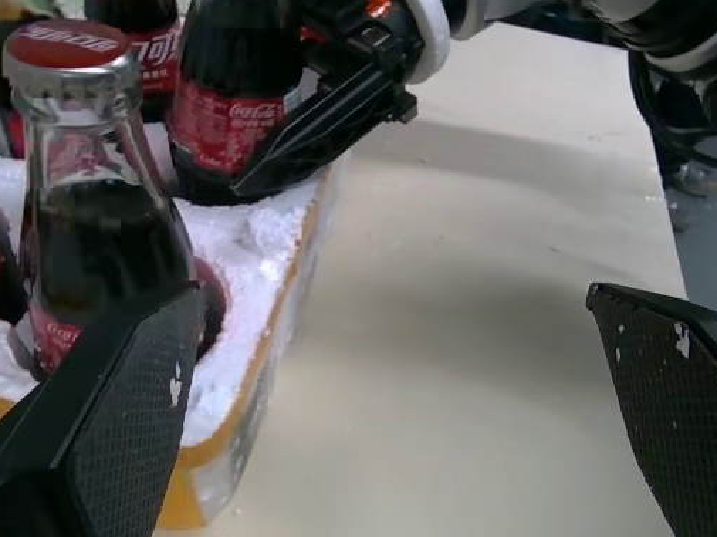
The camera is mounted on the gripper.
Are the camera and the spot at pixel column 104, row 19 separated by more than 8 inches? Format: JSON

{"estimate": true}

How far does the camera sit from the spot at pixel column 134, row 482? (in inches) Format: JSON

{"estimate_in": 2.8}

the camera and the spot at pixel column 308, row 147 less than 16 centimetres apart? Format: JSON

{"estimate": false}

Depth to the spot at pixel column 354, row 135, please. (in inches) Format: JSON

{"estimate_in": 8.8}

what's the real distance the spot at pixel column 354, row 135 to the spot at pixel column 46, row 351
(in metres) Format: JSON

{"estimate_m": 0.133}

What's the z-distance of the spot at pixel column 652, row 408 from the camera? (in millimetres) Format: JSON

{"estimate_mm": 84}

